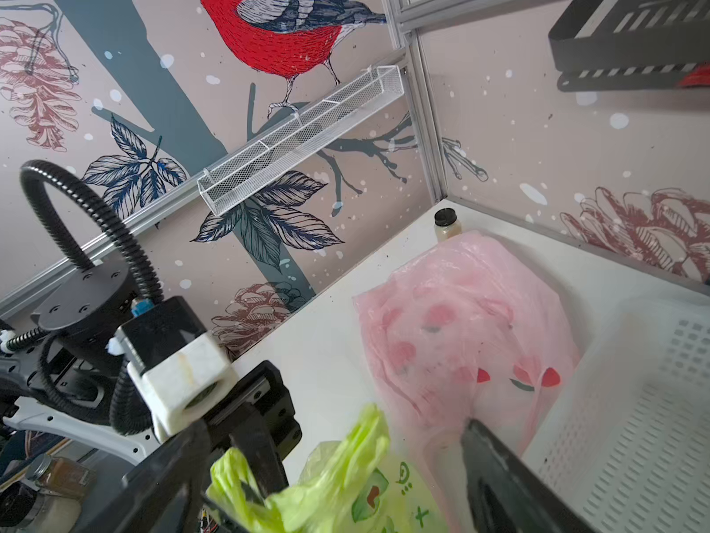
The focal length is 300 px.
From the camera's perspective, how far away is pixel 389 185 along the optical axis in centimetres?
83.1

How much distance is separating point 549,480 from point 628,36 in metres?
0.405

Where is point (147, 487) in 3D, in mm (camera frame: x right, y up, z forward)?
(-47, -46, 64)

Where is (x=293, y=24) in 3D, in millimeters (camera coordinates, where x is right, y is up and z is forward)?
(-121, 439, 568)

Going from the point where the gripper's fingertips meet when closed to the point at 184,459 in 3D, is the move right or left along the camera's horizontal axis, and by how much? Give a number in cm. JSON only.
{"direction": "left", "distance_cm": 3.9}

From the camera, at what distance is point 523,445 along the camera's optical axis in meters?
0.417

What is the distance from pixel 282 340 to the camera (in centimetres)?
71.0

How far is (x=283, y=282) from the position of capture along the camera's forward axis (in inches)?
30.95

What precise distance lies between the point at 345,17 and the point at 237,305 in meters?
0.651

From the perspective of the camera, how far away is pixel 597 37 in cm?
29.8

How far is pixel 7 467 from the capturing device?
0.635 meters

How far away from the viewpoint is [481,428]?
92 mm

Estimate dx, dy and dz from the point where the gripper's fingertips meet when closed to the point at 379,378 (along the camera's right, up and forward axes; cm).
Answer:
(4.8, -13.6, 44.5)

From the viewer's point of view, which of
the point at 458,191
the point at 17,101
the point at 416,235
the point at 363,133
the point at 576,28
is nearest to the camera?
the point at 576,28

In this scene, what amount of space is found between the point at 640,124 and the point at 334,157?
0.534m

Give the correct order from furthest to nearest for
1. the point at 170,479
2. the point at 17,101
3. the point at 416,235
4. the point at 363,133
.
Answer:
the point at 416,235 → the point at 363,133 → the point at 17,101 → the point at 170,479

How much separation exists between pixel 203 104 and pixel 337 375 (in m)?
0.552

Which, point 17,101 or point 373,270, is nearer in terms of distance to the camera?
point 17,101

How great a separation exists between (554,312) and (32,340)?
0.655 m

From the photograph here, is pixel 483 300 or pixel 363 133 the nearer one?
pixel 483 300

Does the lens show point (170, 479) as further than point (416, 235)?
No

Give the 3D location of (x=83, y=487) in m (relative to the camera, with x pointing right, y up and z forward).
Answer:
(-0.580, -0.438, 0.596)

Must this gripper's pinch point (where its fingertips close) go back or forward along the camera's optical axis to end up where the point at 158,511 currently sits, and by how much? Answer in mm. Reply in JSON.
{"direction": "back", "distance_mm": 29}

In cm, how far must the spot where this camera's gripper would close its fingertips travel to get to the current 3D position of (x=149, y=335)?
9.2

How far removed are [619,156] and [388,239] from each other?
0.518 m

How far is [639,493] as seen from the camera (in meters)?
0.352

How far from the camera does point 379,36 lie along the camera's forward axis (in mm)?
657
